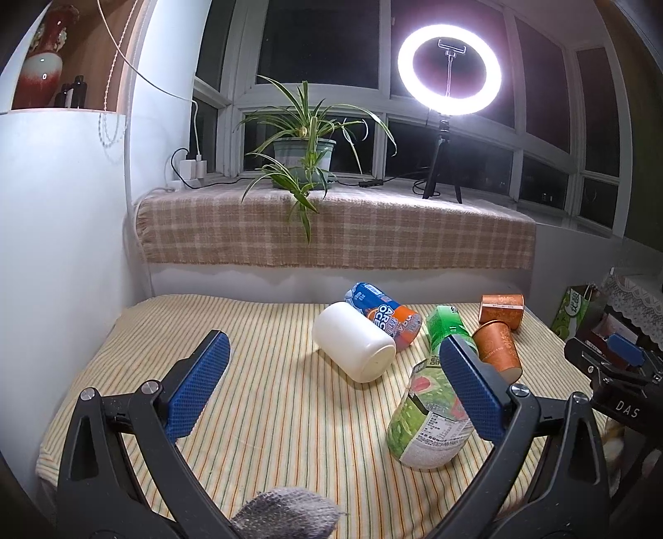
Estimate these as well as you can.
How far away from the viewer does point x=237, y=104 sit, in cm? Roughly is fine. Write numbers in words.
Answer: Ninety-six centimetres
How far away from the viewer does point x=419, y=201 sit, in cm? Roughly is fine. Write numbers in words.
Answer: Forty-eight centimetres
How far away from the viewer does point x=327, y=105 sit, in cm? Roughly is fine. Write numbers in words.
Answer: One hundred two centimetres
How far away from the viewer does point x=311, y=343 sit, in cm? Roughly is fine. Write numbers in words.
Answer: Thirty-seven centimetres
How far away from the viewer does point x=305, y=201 sit, in cm? Roughly is fine. Write numbers in words.
Answer: Thirty-seven centimetres
How far away from the viewer does point x=245, y=58 sit, in cm? Roughly is fine. Write numbers in words.
Answer: Eighty-seven centimetres
